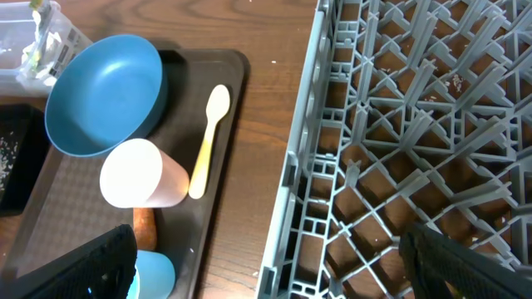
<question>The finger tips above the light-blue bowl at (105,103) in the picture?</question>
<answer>No.</answer>
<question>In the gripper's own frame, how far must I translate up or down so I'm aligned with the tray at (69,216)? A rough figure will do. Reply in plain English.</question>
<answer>Go 0.18 meters down.</answer>
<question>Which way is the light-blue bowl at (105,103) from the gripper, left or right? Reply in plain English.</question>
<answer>I'm going with left.</answer>
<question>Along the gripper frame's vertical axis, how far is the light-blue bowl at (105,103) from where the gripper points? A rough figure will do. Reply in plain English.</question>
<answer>It's 0.05 meters down.</answer>
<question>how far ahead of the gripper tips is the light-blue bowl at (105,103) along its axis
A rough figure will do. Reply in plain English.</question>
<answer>Roughly 0.36 meters.</answer>
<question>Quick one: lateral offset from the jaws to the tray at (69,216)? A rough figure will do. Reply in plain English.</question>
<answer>About 0.29 meters left.</answer>
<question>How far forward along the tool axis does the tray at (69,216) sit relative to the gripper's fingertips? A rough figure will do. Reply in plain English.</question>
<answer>About 0.24 meters.</answer>
